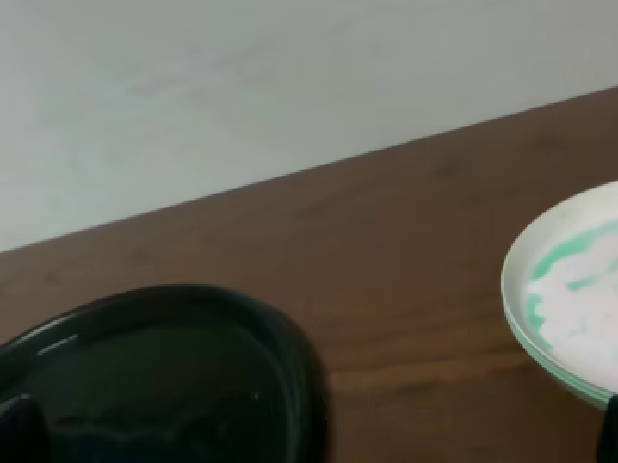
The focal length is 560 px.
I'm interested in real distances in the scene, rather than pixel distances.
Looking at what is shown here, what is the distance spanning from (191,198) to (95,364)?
267 millimetres

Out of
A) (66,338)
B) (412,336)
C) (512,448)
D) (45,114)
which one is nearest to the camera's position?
(512,448)

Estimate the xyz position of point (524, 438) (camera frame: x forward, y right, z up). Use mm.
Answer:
(266, 104, -100)

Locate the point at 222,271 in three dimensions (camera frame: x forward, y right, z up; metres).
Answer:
(0.504, -0.077, -0.036)

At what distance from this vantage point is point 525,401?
28.3 cm

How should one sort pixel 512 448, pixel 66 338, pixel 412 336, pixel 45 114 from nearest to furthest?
pixel 512 448 → pixel 412 336 → pixel 66 338 → pixel 45 114

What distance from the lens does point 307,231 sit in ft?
1.691

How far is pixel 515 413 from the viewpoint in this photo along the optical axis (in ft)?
0.915

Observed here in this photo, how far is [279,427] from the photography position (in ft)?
1.039

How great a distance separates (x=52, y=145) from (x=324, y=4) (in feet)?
1.138

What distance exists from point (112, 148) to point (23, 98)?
106 mm

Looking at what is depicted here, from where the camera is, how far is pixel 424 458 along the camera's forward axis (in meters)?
0.275

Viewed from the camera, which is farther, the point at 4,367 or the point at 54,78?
the point at 54,78

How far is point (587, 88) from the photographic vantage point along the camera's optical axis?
1.818 ft

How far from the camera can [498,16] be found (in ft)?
1.711

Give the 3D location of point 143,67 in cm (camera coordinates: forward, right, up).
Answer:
(57.7, -17.0, 16.8)

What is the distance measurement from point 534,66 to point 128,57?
407 millimetres

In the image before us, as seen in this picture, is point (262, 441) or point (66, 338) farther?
point (66, 338)

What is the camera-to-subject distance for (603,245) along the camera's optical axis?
342 mm

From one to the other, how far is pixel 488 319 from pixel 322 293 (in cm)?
13.0

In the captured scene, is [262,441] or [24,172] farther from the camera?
[24,172]

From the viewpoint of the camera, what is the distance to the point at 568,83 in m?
0.553

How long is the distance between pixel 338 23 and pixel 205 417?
1.240 feet
